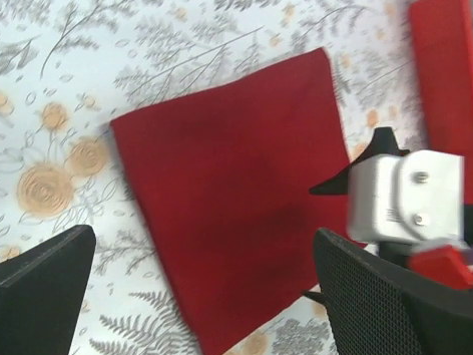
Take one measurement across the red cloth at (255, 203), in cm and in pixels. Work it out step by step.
True size ≈ 22.6 cm
Endpoints: (217, 88), (290, 304)
Apparent size = √((290 − 217)² + (304 − 88)²) = 228 px
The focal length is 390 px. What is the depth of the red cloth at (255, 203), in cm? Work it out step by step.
Depth = focal length × true size ÷ apparent size = 390 × 22.6 ÷ 228 = 38.7 cm
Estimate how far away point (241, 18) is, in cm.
37.8
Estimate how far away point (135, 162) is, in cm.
31.4
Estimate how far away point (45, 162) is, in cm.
29.0
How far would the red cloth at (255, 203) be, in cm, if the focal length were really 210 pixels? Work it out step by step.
Depth = focal length × true size ÷ apparent size = 210 × 22.6 ÷ 228 = 20.8 cm
